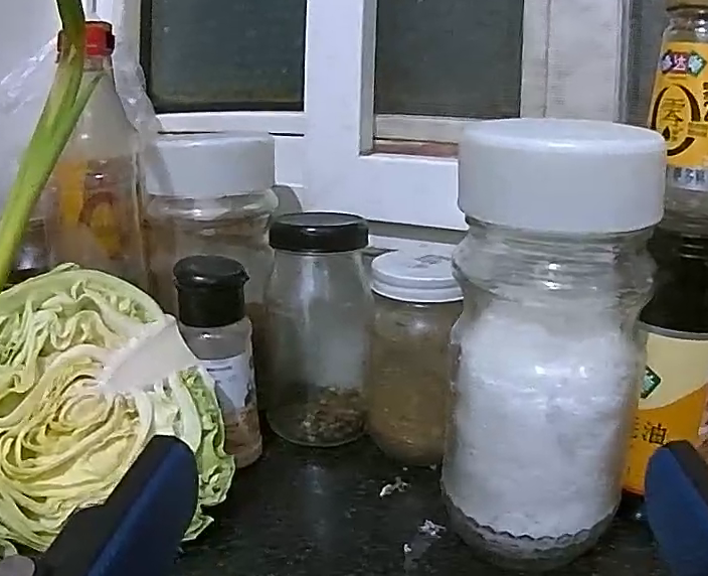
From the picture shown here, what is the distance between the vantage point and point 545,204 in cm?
18.6

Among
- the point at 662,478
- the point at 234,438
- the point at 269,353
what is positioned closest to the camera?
the point at 662,478

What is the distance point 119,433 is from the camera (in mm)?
247

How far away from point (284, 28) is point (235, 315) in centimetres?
22.8

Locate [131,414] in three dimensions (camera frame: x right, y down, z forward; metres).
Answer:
(-0.098, 0.055, 0.256)

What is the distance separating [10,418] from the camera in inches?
8.77

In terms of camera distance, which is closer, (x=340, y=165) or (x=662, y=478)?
(x=662, y=478)

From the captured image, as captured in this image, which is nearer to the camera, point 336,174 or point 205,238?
point 205,238

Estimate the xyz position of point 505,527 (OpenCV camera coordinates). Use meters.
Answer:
(0.058, 0.095, 0.226)

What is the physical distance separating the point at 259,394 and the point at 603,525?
0.650ft

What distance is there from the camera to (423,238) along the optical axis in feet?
1.18

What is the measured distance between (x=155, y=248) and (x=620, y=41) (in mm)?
283

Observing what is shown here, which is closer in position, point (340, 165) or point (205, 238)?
point (205, 238)

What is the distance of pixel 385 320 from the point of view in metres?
0.30

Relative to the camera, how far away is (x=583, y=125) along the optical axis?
219 millimetres

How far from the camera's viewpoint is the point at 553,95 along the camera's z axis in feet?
1.04

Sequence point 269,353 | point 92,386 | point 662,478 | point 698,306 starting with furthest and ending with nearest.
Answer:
point 269,353
point 92,386
point 698,306
point 662,478

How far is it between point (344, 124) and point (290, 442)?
0.19 meters

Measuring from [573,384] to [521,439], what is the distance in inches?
1.09

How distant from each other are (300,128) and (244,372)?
0.18m

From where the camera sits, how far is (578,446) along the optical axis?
0.21 metres

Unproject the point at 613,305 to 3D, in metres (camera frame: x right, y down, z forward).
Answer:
(0.091, 0.007, 0.204)

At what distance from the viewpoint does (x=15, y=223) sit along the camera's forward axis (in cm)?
27.7
